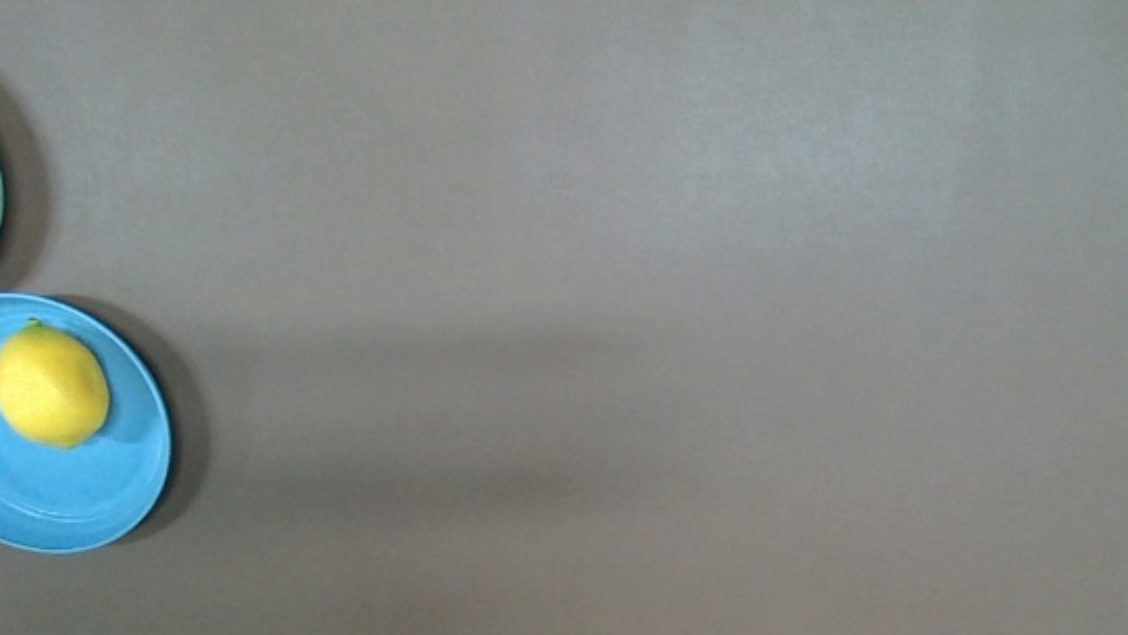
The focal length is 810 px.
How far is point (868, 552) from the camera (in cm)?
63.9
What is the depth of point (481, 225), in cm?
58.0
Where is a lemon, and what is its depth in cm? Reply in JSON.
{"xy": [48, 382], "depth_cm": 53.4}
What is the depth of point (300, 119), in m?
0.56
